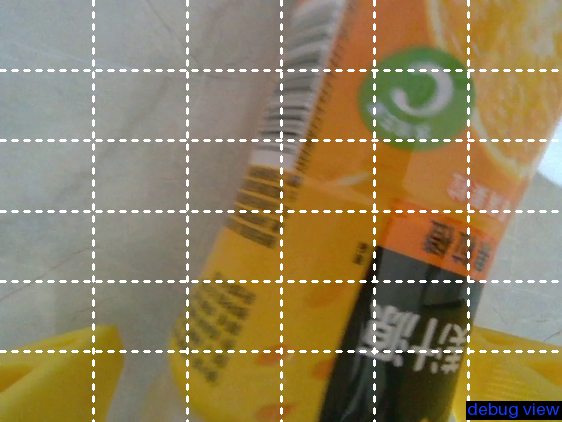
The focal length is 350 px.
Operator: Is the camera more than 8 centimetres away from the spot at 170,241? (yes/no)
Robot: Yes.
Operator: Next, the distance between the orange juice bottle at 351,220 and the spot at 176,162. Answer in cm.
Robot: 6.2 centimetres.
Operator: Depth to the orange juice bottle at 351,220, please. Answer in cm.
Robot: 5.5 centimetres.
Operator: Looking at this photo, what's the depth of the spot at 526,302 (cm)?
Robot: 13.3 centimetres.
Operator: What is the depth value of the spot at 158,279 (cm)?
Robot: 10.2 centimetres.
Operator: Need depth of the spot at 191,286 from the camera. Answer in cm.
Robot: 10.4 centimetres.
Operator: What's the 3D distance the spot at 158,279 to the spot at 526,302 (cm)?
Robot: 13.7 centimetres.
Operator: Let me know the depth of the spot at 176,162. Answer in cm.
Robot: 9.9 centimetres.
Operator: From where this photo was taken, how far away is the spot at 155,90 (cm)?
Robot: 9.6 centimetres.
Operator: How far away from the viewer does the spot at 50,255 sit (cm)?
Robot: 9.5 centimetres.
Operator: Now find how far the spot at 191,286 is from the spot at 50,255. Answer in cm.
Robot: 4.0 centimetres.
